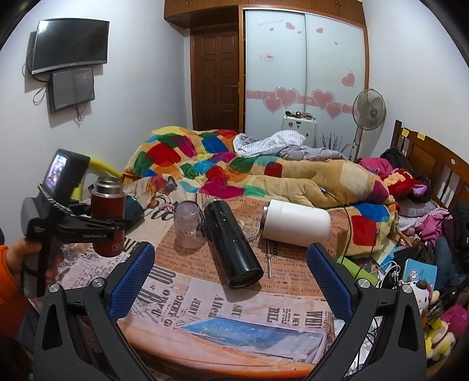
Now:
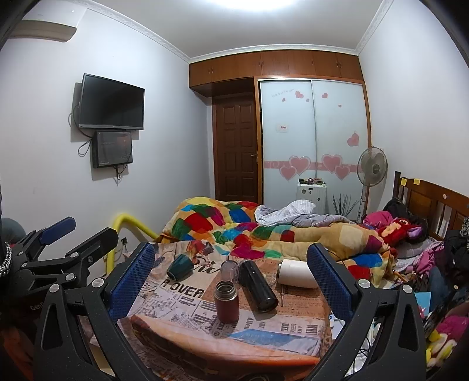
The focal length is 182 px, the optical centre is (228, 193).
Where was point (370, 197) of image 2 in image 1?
[362, 142]
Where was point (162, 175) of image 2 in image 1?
[131, 110]
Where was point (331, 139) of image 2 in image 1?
[324, 75]
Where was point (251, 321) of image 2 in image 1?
[221, 302]
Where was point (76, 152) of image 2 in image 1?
[31, 101]
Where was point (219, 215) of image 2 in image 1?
[190, 144]
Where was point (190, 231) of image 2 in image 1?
[151, 165]
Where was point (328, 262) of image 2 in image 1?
on the gripper
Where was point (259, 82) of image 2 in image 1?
[245, 10]
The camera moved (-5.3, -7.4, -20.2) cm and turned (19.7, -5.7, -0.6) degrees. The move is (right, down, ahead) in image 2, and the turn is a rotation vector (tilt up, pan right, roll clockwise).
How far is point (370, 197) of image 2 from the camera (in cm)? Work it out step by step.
In image 1: (362, 142)
Lens distortion: too large to triangulate
Depth ≈ 184.7 cm
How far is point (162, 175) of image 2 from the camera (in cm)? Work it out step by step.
In image 1: (131, 110)
Lens distortion: too large to triangulate
Depth ≈ 201.8 cm
